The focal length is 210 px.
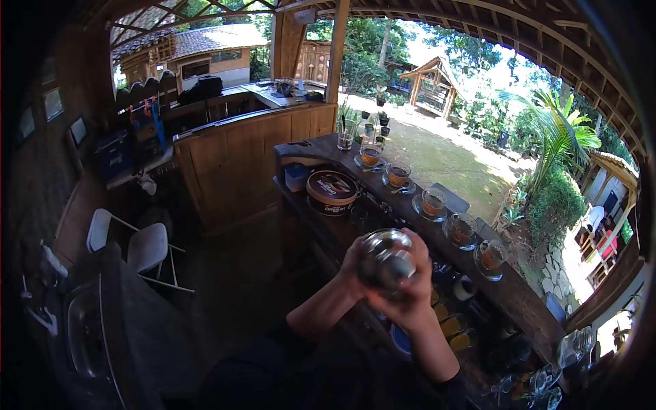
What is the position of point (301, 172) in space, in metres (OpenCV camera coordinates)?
(-0.120, -0.155, 0.844)

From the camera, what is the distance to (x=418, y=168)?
149.22 inches

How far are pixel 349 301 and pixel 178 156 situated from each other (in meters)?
1.373

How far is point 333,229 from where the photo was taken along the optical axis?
0.812 meters

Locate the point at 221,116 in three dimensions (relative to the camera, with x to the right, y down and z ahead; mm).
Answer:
(-1391, -1183, 2206)

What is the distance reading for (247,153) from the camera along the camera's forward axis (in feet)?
4.588

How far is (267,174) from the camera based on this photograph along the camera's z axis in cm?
165.1

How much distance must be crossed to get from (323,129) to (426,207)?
53.22 inches

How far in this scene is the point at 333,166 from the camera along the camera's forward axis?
3.507ft

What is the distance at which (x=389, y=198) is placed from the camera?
2.353ft

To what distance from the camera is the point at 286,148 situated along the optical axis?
884mm

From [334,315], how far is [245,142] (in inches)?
52.98

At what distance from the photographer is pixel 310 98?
162.6 centimetres

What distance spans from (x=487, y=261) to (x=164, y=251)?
1.640m

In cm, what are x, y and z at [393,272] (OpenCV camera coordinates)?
(6.3, 6.3, 20.1)

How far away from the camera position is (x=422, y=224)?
25.59 inches

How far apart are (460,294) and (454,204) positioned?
76.3 centimetres
